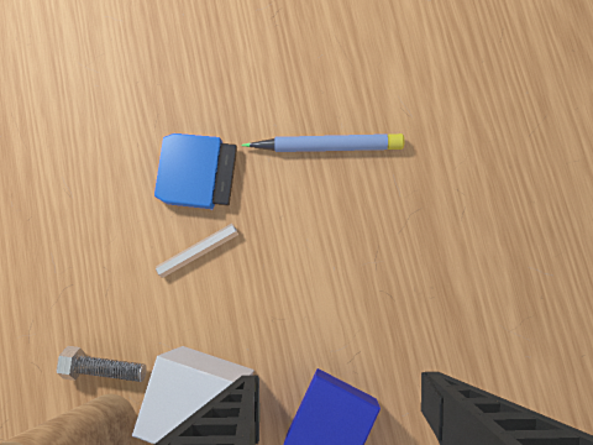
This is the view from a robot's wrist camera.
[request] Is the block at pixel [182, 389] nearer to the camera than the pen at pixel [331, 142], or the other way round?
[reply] Looks like the block.
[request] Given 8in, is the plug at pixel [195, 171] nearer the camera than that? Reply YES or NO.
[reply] NO
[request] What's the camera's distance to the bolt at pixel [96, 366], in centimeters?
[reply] Roughly 26.1cm from the viewpoint.
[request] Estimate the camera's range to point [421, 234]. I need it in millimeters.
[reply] The camera is 272mm from point [421, 234].
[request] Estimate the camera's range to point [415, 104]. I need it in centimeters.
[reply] It's 28.2cm away.
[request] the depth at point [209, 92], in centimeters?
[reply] I'd say 29.1cm.
